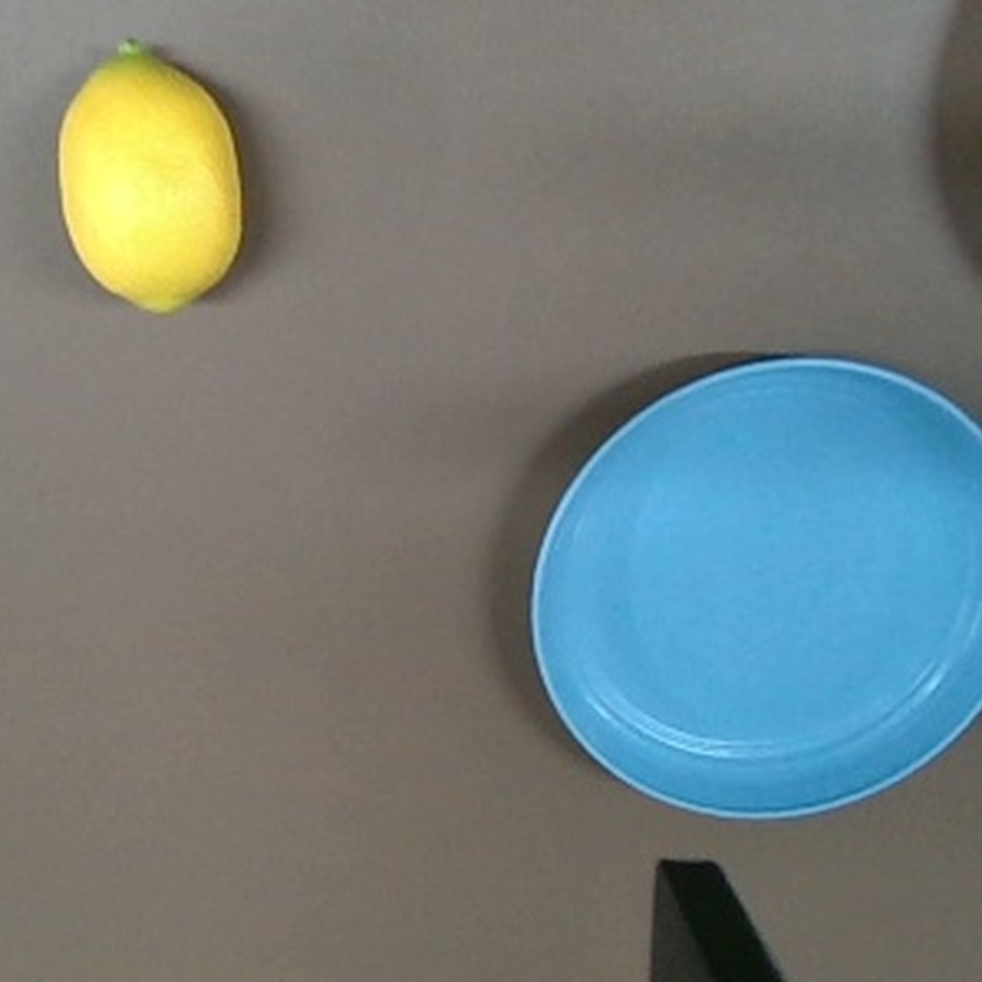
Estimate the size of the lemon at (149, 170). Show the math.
Real size: about 8.9 cm
Opposite edges: (149, 51), (149, 308)
Apparent size = 308 - 51 = 257 px
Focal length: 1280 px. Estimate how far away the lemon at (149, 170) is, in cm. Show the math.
Depth = focal length * real size / apparent size = 1280 * 8.9 / 257 = 44.3 cm
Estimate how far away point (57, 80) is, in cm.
47.1
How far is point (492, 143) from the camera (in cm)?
47.7
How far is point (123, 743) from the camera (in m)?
0.553
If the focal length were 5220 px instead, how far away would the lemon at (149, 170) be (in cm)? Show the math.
Depth = focal length * real size / apparent size = 5220 * 8.9 / 257 = 180.8 cm
